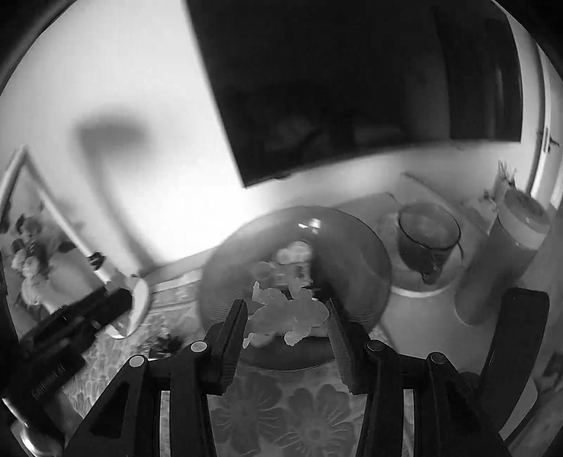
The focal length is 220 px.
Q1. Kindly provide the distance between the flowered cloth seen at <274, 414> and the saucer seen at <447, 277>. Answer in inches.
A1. About 12.2 inches

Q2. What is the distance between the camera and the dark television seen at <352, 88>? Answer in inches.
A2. About 9.1 inches

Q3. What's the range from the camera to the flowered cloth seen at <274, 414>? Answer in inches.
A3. About 8.3 inches

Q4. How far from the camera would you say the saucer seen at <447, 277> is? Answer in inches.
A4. About 10.2 inches

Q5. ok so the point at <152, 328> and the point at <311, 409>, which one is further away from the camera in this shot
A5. The point at <152, 328>

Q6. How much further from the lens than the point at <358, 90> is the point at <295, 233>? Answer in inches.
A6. About 5.8 inches

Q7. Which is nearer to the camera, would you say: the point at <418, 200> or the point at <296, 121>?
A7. The point at <296, 121>

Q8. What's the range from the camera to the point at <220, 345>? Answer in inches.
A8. About 3.0 inches

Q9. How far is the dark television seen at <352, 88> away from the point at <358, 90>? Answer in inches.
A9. About 0.4 inches

